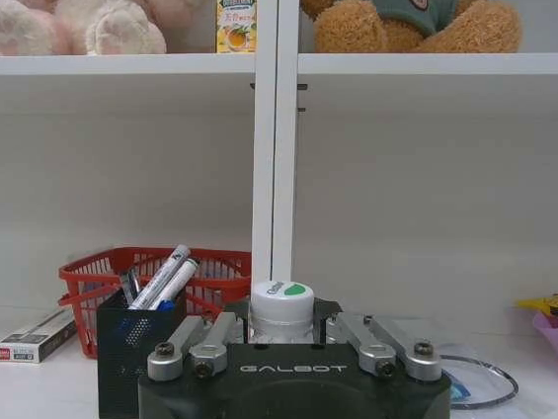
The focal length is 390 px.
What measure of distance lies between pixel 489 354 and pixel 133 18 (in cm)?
59.8

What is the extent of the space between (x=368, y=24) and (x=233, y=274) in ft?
1.290

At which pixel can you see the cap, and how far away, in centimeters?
[282,308], 18.6 centimeters

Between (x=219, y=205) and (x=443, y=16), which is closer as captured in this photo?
(x=443, y=16)

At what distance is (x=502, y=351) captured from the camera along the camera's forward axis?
54.3 cm

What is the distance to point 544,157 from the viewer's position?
0.580m

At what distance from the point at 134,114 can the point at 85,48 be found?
14.6cm

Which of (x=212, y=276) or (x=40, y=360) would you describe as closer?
(x=40, y=360)

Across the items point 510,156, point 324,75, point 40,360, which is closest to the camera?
point 324,75

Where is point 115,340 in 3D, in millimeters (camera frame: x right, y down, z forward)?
(-152, 122, 348)

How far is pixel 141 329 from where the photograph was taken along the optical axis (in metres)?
0.348

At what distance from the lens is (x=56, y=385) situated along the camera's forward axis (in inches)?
15.98

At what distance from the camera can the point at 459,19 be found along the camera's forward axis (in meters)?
0.393

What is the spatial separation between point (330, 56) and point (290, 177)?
11.3cm

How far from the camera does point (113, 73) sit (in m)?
0.360

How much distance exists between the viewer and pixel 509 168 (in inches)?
22.99

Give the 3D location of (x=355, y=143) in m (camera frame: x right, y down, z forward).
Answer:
(0.114, -0.099, 0.592)

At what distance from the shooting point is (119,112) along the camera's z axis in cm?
56.7
